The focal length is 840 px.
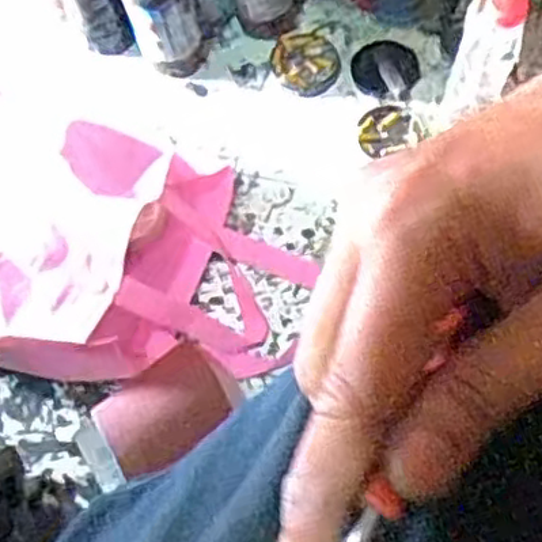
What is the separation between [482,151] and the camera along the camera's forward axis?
0.190 meters

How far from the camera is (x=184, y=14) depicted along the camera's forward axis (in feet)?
2.694

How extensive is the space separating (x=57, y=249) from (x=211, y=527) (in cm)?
46.1

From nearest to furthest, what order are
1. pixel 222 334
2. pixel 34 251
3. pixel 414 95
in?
1. pixel 34 251
2. pixel 222 334
3. pixel 414 95

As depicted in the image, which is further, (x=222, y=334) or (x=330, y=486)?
(x=222, y=334)

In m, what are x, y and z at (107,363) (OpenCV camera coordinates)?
(-0.134, 0.077, 0.703)

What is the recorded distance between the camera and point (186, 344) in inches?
28.89

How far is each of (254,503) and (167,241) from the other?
547 millimetres

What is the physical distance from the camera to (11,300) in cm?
67.2

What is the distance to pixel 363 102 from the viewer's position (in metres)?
0.846

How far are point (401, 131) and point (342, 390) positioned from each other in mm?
673

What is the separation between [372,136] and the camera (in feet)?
2.714

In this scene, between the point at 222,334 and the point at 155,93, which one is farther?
the point at 155,93

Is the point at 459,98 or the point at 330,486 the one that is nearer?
the point at 330,486

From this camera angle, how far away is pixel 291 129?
2.781 feet

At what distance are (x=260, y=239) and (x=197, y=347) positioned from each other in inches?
5.15

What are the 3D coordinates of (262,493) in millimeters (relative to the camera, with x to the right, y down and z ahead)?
(-2, 65, 244)

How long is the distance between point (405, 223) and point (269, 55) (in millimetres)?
726

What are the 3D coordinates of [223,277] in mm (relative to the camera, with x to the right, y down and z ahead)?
(-44, 7, 792)

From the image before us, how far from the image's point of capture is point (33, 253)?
2.217 feet

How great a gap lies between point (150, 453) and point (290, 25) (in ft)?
1.640

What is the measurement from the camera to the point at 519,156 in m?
0.187

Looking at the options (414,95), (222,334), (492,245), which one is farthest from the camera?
(414,95)
